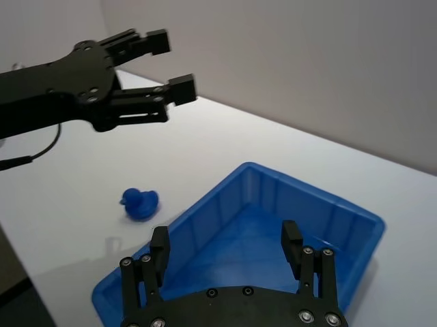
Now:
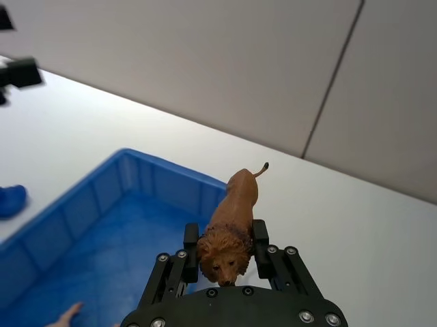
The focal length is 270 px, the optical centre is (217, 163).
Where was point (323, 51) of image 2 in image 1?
out of view
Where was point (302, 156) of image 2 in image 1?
out of view
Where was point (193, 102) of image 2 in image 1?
[315, 114]
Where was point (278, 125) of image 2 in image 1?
[427, 141]
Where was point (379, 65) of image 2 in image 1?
out of view
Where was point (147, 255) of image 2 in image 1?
[268, 278]
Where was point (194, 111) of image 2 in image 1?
[314, 123]
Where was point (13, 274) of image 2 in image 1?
hidden
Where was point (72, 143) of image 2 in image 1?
[194, 153]
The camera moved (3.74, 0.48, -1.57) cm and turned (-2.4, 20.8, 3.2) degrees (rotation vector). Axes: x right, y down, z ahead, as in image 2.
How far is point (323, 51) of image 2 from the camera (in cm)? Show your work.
Same point in image 1: out of view, so can't triangulate
Estimated depth ≈ 41.2 cm
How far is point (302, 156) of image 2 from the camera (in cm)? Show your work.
Same point in image 1: out of view, so can't triangulate
Estimated depth ≈ 52.9 cm
